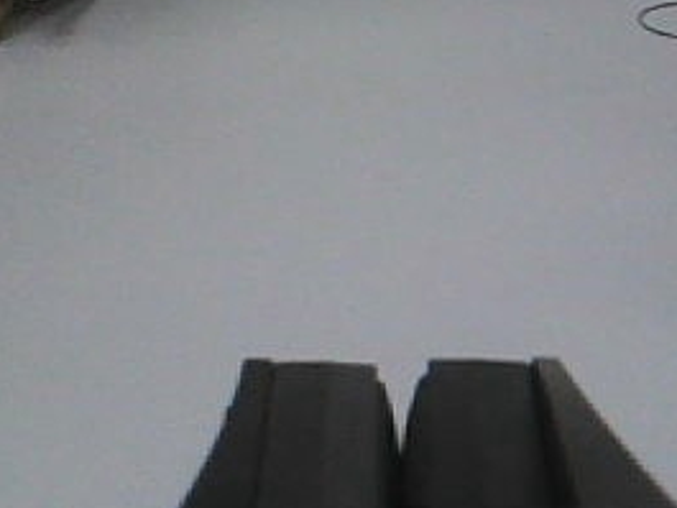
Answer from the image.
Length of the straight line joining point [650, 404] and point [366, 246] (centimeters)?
It comes to 44.6 cm.
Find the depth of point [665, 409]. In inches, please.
Point [665, 409] sits about 57.4 in away.
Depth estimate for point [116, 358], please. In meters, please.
It's about 1.538 m away.
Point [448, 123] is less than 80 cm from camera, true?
No.
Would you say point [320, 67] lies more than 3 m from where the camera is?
No.
